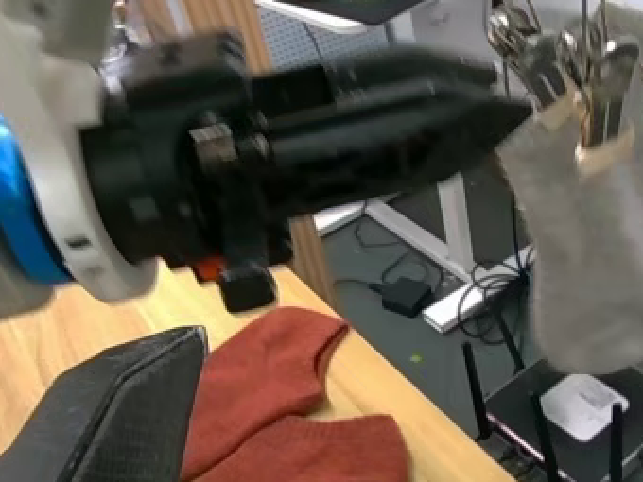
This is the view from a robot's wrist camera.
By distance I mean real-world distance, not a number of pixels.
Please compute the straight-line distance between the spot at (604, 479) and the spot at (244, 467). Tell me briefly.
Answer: The distance is about 73.9 centimeters.
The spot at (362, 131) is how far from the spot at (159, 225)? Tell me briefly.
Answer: I get 5.6 centimeters.
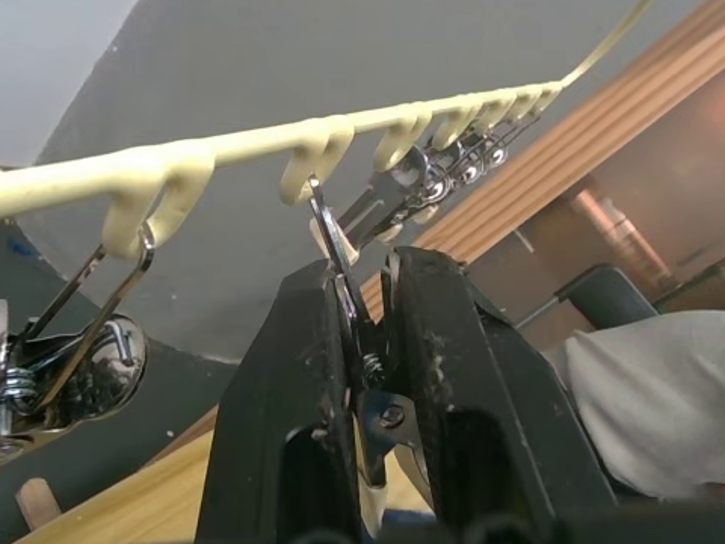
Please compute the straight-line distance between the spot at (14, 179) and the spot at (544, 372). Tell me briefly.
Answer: The distance is about 6.7 centimeters.
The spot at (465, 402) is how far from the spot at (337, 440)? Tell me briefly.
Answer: I get 1.5 centimeters.
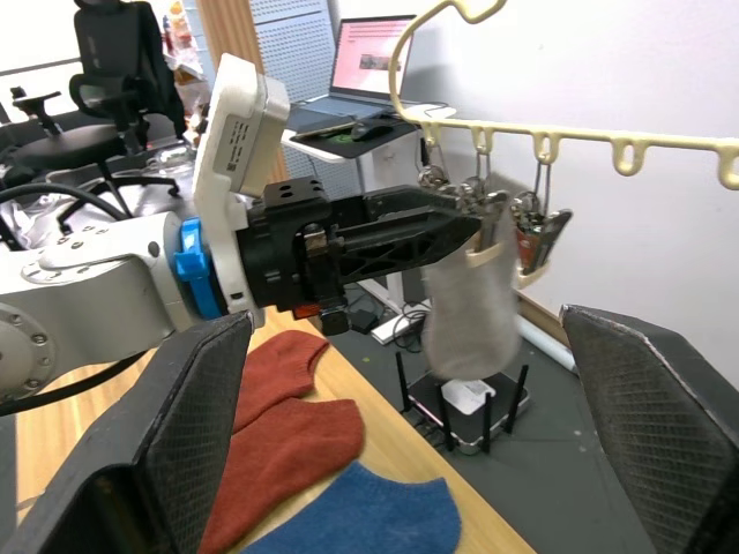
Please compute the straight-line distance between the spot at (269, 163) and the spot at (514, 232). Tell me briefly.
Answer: The distance is about 12.0 centimeters.
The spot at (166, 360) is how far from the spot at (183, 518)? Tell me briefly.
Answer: I get 2.4 centimeters.
